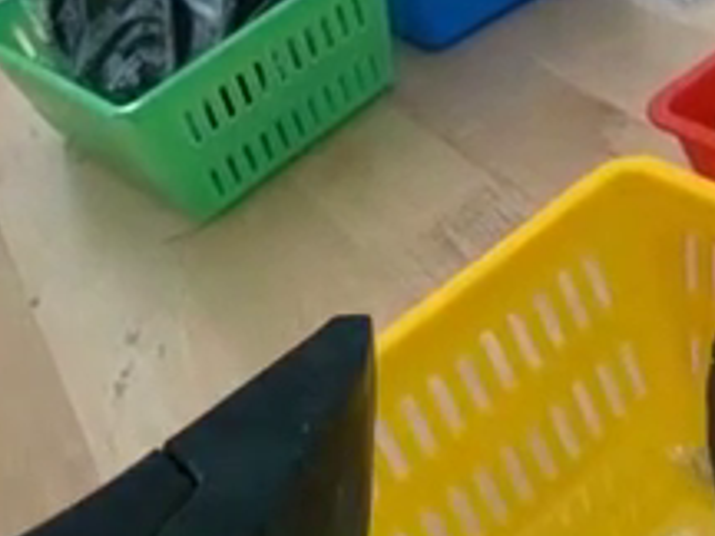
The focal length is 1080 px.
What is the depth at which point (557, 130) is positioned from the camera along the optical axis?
1.113 ft

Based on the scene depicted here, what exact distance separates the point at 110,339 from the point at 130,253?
0.138 ft

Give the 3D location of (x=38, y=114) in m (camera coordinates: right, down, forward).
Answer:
(-0.138, -0.068, 0.471)

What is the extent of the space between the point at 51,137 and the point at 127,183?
0.069 metres

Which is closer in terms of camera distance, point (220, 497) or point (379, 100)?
point (220, 497)

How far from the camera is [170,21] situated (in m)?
0.347

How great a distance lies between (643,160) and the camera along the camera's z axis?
222 millimetres

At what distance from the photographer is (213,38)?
0.349 meters

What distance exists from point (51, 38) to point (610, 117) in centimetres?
20.6

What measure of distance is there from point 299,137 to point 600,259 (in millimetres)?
166

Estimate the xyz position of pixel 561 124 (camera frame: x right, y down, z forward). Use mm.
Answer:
(67, -47, 342)

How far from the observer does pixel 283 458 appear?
75 mm

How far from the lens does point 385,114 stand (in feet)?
1.242

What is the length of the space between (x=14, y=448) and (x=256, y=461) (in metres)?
0.255

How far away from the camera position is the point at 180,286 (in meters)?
0.342

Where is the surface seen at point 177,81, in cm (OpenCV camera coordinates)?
(-5.4, -5.7, 32.1)

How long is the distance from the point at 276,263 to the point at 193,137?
48mm

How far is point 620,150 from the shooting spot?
0.323 meters

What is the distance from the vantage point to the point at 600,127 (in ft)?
1.095
